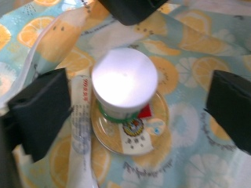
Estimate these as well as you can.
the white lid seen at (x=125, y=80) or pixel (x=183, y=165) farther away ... pixel (x=183, y=165)
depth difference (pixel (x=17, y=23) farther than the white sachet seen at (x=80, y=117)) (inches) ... 2
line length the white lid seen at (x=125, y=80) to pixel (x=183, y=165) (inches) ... 4
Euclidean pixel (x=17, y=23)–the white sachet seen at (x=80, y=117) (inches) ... 6
